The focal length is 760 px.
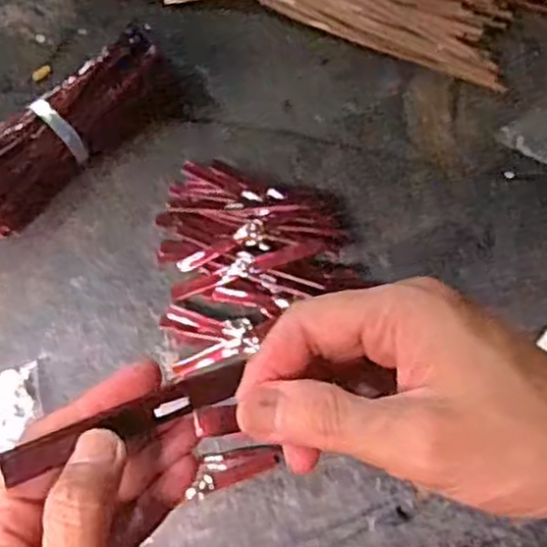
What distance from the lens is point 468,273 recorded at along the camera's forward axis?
71.4 cm

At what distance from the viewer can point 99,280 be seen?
2.357 feet

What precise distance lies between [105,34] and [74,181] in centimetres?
20.3

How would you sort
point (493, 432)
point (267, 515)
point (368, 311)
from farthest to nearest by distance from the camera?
point (267, 515)
point (368, 311)
point (493, 432)

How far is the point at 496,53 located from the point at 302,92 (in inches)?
8.26

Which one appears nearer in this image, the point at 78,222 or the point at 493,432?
the point at 493,432

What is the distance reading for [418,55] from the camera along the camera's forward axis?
2.693ft

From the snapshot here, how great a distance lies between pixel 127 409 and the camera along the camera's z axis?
0.926 feet

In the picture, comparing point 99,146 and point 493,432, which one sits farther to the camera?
point 99,146

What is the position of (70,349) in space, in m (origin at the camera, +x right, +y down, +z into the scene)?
(-0.188, 0.070, 0.688)

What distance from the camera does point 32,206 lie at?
0.733 meters

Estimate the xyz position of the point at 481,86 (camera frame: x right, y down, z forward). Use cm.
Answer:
(21.3, -19.2, 80.6)

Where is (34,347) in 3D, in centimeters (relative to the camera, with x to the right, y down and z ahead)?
(-22.0, 6.8, 68.7)

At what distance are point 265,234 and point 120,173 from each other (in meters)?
0.165

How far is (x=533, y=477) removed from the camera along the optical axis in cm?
24.4

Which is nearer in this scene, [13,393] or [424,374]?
[424,374]

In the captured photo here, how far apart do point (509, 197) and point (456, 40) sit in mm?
196

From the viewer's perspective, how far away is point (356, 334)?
272 mm

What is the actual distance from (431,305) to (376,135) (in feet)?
1.777

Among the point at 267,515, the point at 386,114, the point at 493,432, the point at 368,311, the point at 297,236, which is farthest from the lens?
the point at 386,114

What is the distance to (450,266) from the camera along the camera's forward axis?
718 millimetres

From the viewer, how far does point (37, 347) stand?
68.7cm

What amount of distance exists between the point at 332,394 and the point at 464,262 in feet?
1.605
